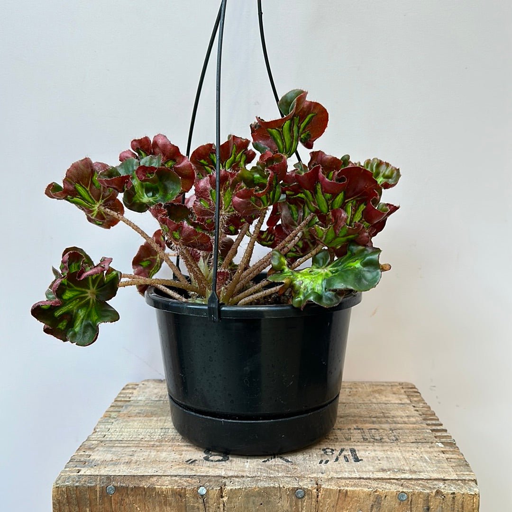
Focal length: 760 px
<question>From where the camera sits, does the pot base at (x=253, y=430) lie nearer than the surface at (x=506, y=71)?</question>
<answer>Yep</answer>
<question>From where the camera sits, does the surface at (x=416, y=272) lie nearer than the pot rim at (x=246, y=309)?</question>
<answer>Nope</answer>
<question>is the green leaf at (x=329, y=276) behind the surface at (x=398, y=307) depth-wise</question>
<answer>Nope</answer>
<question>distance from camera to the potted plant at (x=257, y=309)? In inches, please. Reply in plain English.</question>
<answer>Along the camera's viewing axis, the potted plant at (x=257, y=309) is 25.7 in out.</answer>
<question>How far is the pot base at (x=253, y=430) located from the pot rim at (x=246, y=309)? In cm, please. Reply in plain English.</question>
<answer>The pot base at (x=253, y=430) and the pot rim at (x=246, y=309) are 11.5 cm apart.</answer>
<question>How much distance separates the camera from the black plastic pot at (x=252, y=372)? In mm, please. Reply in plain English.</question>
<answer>The distance between the lens and the black plastic pot at (x=252, y=372) is 671 mm.</answer>
